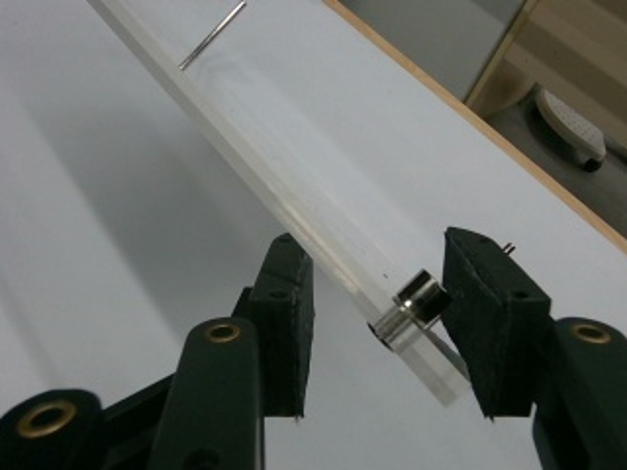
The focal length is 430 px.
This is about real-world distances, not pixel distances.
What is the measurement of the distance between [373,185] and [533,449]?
0.716ft

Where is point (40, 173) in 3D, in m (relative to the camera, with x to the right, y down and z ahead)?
(-0.172, -0.039, 0.280)

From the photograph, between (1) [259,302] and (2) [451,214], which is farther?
(2) [451,214]

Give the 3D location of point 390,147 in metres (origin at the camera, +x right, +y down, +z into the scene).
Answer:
(0.073, -0.081, 0.393)

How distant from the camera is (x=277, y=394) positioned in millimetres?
77

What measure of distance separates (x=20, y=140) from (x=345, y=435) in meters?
0.28

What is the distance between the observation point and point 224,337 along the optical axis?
70 mm

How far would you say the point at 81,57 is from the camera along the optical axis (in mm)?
359

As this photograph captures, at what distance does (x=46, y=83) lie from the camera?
13.04 inches

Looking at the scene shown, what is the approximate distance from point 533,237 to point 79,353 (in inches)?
13.77

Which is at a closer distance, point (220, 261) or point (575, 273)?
point (220, 261)

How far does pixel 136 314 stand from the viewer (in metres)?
0.24

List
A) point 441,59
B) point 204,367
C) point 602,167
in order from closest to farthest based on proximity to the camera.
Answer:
point 204,367 → point 441,59 → point 602,167

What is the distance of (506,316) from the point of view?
0.232 ft

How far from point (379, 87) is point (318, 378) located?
328 mm

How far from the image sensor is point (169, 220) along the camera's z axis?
0.924 feet

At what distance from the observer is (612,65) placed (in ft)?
3.73
